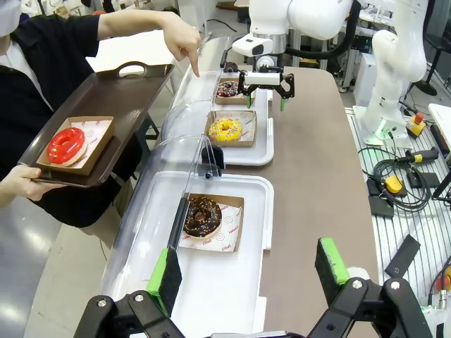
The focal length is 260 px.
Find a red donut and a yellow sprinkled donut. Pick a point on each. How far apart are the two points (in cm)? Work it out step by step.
Red donut: at (68, 146), depth ~ 38.9 cm
Yellow sprinkled donut: at (226, 129), depth ~ 70.8 cm
Gap in the image plane ~ 28.8 cm
Depth gap = 70.8 - 38.9 = 31.9 cm
Straight-line distance = sqrt(gap in the image plane**2 + depth gap**2) = sqrt(28.8**2 + 31.9**2) = 43.0 cm
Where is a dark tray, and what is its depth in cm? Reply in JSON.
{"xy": [107, 94], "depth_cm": 52.7}
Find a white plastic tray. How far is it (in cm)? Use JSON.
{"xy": [218, 299], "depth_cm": 44.3}
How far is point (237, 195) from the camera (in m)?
0.583
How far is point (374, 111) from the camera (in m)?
0.836
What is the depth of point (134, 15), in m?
0.501
